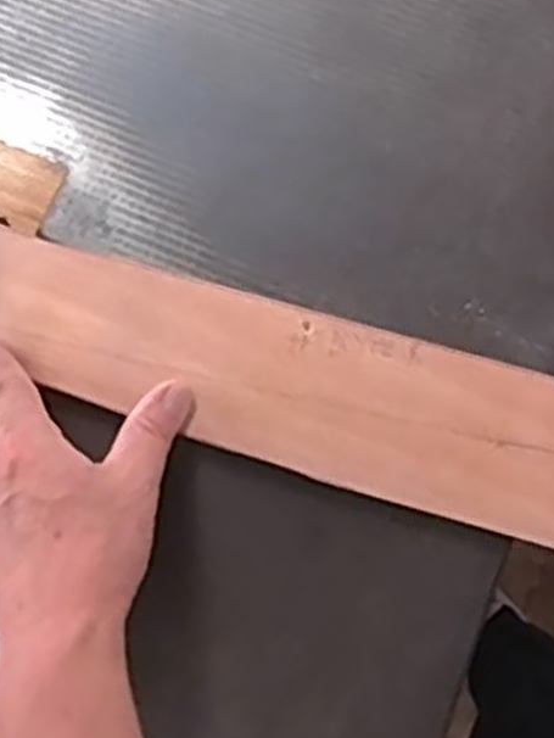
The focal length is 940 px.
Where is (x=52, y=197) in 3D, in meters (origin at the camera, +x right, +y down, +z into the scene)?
(-0.127, -0.098, 0.541)

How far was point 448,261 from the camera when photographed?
0.51 metres

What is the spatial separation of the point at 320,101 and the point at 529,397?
0.661 feet

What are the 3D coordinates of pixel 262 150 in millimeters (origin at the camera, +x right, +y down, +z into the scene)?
(-9, -125, 530)

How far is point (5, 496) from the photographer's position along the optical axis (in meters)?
0.45

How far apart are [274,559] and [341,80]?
0.859 ft

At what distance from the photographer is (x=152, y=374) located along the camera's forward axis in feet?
1.67

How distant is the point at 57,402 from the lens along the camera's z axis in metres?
0.51

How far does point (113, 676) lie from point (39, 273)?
8.21 inches

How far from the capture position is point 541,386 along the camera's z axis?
1.601ft

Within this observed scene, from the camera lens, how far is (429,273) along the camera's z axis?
51.2 cm

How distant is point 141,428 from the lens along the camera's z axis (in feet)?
1.59

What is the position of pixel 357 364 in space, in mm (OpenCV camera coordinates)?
(42, -4, 499)

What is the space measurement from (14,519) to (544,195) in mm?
311

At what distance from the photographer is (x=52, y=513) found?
0.44 metres

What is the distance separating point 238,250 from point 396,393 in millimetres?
119

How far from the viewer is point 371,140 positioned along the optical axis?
52.3 centimetres

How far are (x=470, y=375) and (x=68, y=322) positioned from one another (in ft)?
0.70
